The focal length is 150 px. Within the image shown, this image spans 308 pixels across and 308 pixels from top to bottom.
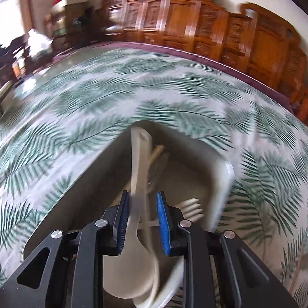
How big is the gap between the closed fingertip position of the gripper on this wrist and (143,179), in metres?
0.019

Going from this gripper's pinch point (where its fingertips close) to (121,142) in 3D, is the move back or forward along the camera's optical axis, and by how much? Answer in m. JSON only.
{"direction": "forward", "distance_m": 0.027}

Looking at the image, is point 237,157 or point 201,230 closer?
point 201,230

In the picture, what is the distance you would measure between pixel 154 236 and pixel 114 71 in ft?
1.398

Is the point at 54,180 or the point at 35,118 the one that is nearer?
the point at 54,180

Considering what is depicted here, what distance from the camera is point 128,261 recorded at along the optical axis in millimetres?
118

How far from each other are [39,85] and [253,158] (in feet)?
2.149

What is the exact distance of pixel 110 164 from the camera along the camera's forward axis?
0.501 feet

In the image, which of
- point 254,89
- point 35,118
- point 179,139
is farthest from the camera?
point 254,89

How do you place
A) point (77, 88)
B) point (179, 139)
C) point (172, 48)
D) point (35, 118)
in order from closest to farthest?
point (179, 139) < point (35, 118) < point (77, 88) < point (172, 48)

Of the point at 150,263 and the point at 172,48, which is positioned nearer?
the point at 150,263

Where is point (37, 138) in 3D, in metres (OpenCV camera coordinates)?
(-0.221, -0.031, 0.213)

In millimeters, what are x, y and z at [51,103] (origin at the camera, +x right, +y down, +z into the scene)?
(-248, -129, 279)

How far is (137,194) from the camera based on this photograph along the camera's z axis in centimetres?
11.9

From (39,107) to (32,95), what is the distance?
13.2cm

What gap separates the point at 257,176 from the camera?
19.1cm

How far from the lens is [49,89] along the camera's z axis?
0.328 metres

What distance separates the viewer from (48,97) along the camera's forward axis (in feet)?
0.986

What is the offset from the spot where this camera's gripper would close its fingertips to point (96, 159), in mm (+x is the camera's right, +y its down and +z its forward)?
(-46, -37, 3)

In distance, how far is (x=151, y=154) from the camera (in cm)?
16.0

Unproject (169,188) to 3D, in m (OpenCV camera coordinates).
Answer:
(0.019, 0.041, 0.170)

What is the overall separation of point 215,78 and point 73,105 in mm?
402

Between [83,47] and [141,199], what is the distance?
61.63 inches

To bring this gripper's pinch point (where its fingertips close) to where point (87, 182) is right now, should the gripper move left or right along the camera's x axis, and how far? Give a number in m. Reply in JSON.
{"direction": "left", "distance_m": 0.056}

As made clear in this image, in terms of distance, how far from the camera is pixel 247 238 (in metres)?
0.137

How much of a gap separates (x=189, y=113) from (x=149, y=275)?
10.31 inches

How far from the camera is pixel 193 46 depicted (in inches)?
35.12
